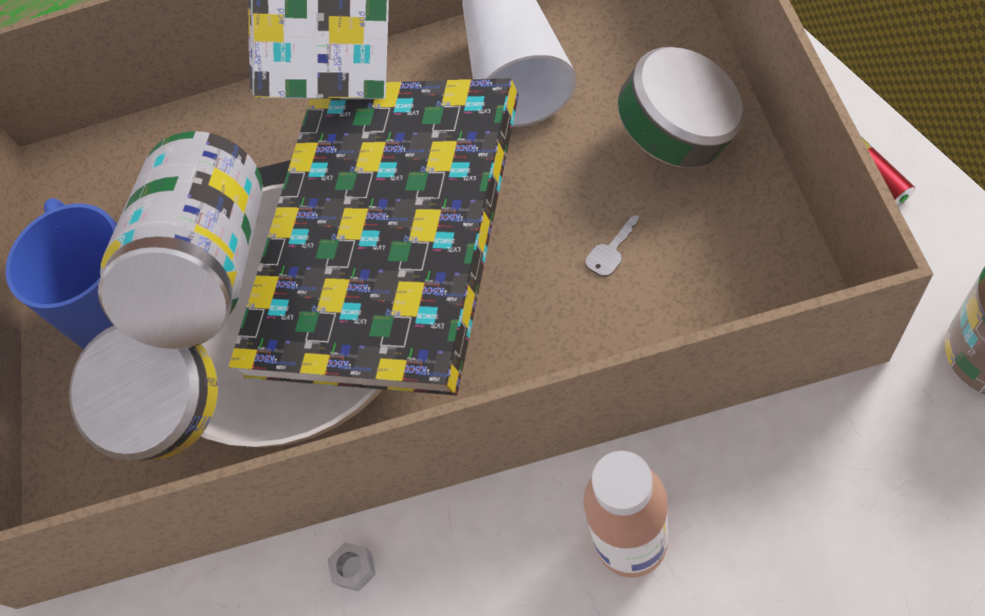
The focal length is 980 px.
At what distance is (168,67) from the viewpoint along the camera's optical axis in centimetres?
79.8

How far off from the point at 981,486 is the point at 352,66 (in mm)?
480

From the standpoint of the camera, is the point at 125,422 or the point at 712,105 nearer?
the point at 125,422

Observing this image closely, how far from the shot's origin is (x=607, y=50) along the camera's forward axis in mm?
781

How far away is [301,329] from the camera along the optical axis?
0.62m

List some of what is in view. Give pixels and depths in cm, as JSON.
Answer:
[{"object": "can", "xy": [680, 107], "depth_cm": 66.1}]

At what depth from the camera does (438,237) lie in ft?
2.02

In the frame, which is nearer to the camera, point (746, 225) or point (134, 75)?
point (746, 225)

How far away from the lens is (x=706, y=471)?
621 millimetres

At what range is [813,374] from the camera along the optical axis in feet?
2.04

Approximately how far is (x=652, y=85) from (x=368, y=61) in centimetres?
19.4

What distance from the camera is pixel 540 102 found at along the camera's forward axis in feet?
2.50

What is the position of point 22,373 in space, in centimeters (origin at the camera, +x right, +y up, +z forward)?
(-35.3, -4.9, 73.3)

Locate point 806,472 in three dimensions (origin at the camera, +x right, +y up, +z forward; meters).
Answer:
(0.196, -0.103, 0.611)

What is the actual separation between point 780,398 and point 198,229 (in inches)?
14.85

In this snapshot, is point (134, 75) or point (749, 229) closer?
point (749, 229)

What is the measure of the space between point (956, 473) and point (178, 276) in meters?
0.47

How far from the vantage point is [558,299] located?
27.12 inches
